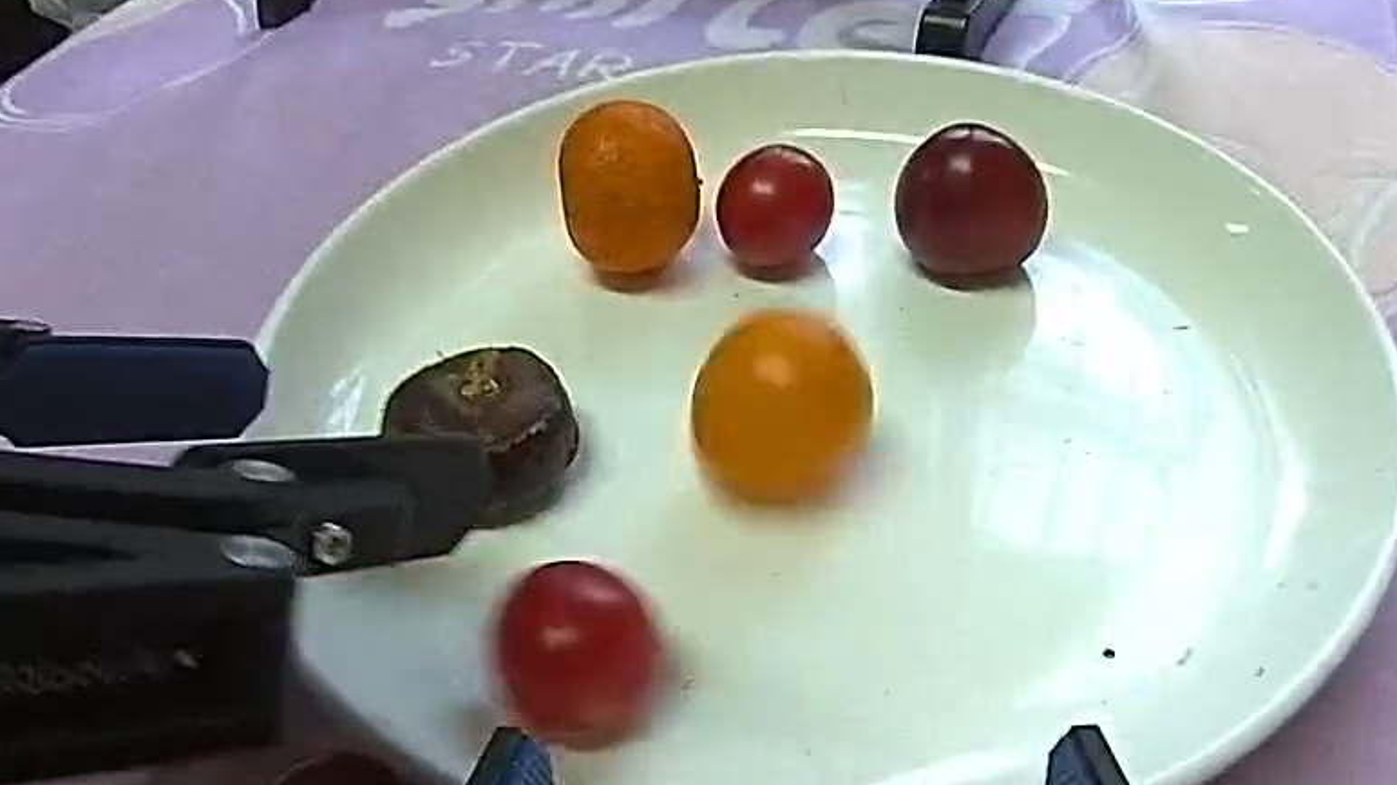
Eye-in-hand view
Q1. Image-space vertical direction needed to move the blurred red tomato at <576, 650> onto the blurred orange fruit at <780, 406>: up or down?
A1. Up

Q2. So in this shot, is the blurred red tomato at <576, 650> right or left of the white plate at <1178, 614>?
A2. Left

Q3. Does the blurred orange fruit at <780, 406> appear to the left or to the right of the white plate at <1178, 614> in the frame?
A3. Left

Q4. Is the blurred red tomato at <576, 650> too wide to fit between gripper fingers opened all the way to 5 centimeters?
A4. No

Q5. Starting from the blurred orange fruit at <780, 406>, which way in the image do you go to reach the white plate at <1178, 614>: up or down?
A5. Down

